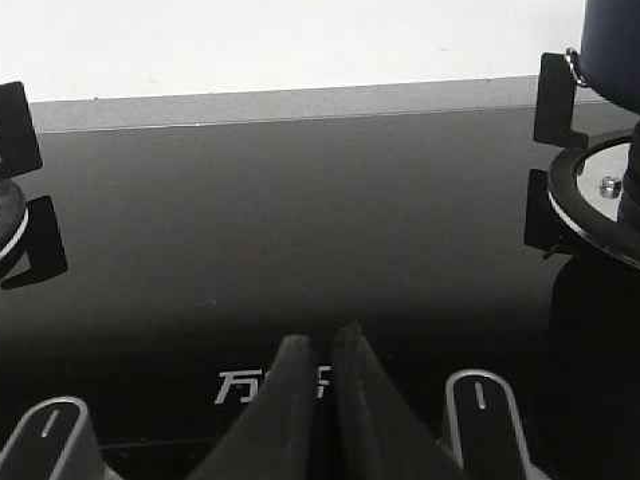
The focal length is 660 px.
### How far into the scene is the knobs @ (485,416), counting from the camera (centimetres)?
13.9 centimetres from the camera.

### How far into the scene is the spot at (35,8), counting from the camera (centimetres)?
50.1 centimetres from the camera.

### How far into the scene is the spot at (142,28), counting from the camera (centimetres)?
51.1 centimetres from the camera.

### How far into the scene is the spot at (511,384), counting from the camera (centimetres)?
22.1 centimetres from the camera.

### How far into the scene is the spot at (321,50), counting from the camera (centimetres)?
52.3 centimetres from the camera.

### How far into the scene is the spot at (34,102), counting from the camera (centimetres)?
53.7 centimetres from the camera.

